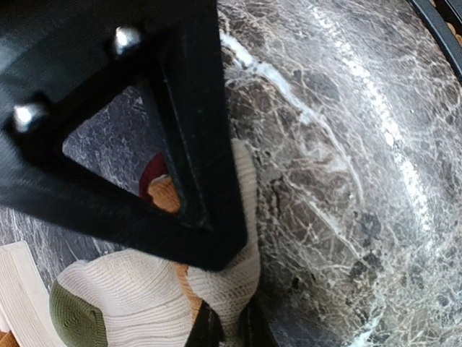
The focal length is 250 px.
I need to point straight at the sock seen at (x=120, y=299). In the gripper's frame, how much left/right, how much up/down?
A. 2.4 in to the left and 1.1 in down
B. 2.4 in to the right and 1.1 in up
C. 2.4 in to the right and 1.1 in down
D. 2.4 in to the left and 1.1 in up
A
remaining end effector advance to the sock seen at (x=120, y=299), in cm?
1.8 cm
